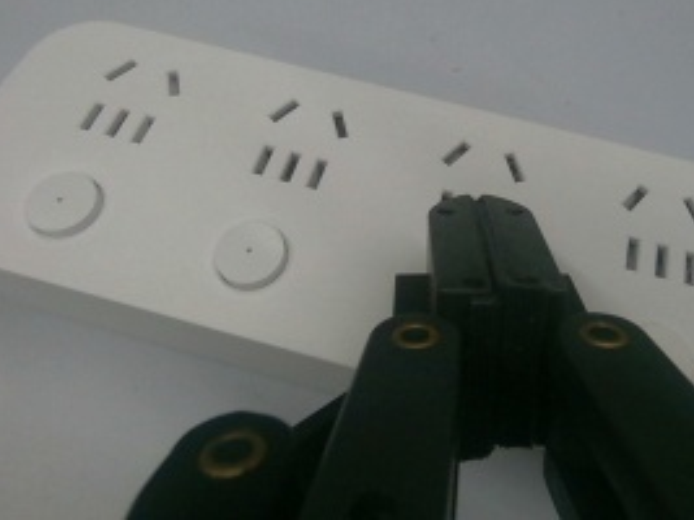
Planning a pinch grasp on the round button at (253, 253): how wide is it? About 1.4 cm
Estimate the true distance between the round button at (253, 253) and the power strip at (183, 183). About 2.4 cm
depth of the power strip About 12.2 cm
